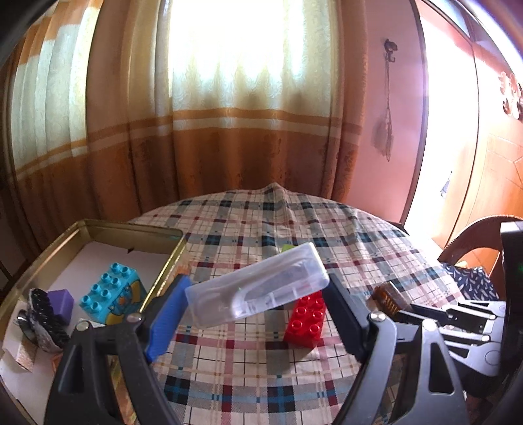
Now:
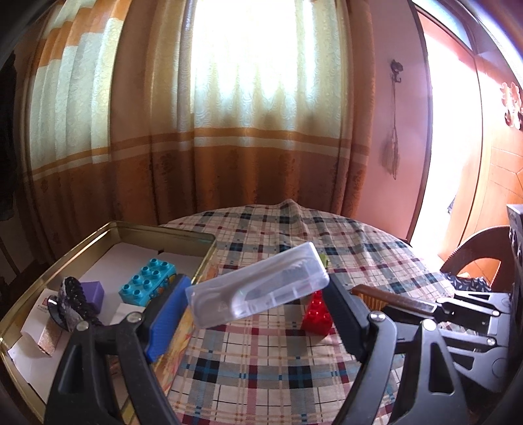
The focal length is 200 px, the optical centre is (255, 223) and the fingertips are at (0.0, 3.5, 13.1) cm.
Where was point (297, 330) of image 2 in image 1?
[279, 342]
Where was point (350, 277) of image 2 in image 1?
[342, 273]
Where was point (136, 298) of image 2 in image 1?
[94, 313]
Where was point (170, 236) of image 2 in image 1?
[139, 233]
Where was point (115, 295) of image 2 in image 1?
[78, 306]
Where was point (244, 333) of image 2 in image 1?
[218, 346]
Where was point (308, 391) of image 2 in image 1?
[290, 416]
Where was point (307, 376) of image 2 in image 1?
[289, 398]
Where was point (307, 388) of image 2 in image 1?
[289, 412]
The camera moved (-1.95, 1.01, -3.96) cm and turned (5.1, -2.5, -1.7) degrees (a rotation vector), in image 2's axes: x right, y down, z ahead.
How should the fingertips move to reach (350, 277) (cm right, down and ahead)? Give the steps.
Match in image 1: (342, 273)
Lens distortion: too large to triangulate
Depth by eye ≈ 26.3 cm
Right of the camera ≈ 13.9 cm
Down from the camera ≈ 7.9 cm
From the fingertips = (right, down, depth) − fingertips = (13.9, 7.9, 26.3) − (0.0, 3.5, 13.1) = (13.9, 4.4, 13.2) cm
Is that point where the fingertips would close? no
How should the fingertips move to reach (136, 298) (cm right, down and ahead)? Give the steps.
Match in image 1: (94, 313)
Lens distortion: too large to triangulate
Depth by eye ≈ 14.9 cm
Right of the camera ≈ -10.8 cm
Down from the camera ≈ 6.8 cm
From the fingertips = (right, down, depth) − fingertips = (-10.8, 6.8, 14.9) − (0.0, 3.5, 13.1) = (-10.8, 3.3, 1.8) cm
Is that point where the fingertips would close? no
